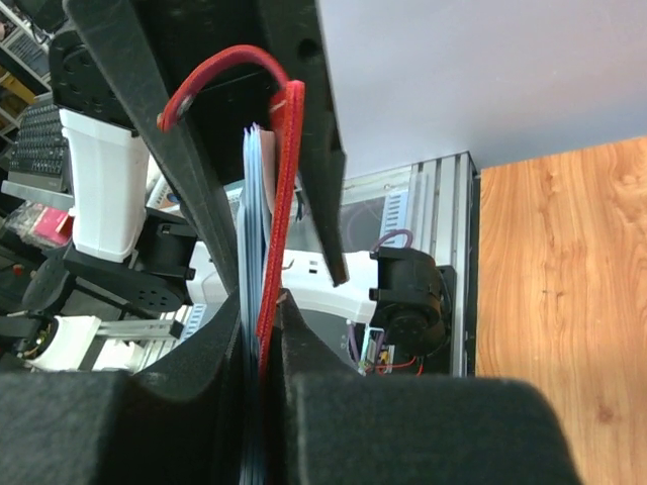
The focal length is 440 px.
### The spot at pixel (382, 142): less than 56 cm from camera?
No.

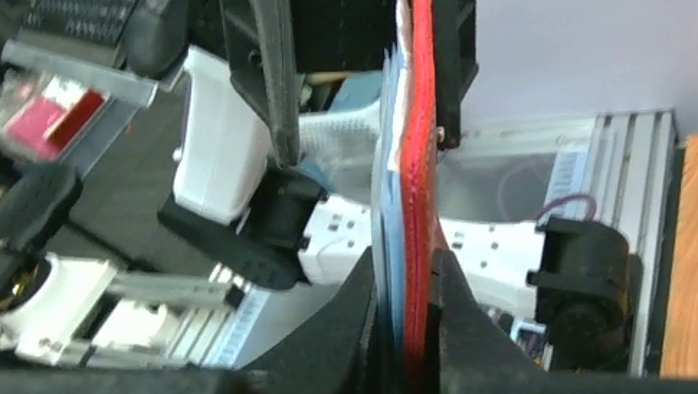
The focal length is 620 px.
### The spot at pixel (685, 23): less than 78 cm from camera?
Yes.

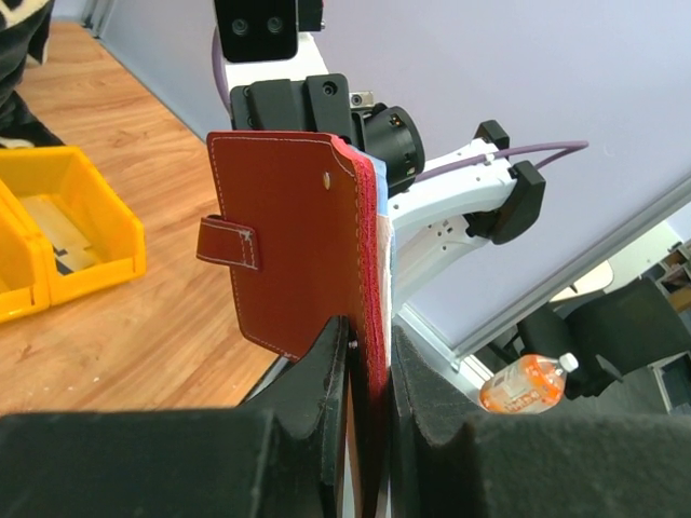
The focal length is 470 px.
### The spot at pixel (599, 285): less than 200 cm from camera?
No.

